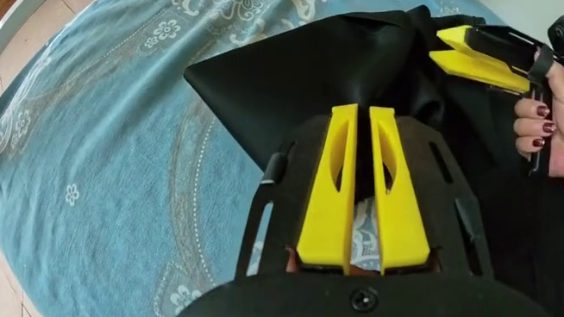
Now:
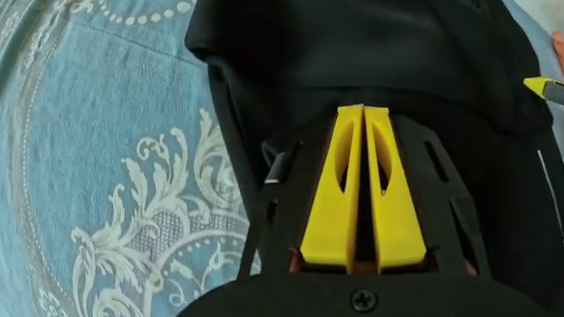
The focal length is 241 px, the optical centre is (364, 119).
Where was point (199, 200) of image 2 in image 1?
[372, 233]
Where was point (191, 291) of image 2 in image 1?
hidden
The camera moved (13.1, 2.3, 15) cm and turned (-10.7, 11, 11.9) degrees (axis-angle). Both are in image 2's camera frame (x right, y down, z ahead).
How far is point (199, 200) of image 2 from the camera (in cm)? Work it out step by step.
In image 1: (372, 233)
Lens distortion: too large to triangulate
Depth ≈ 19.1 cm
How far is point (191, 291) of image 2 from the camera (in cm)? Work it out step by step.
In image 1: hidden, so can't triangulate
Depth ≈ 15.4 cm
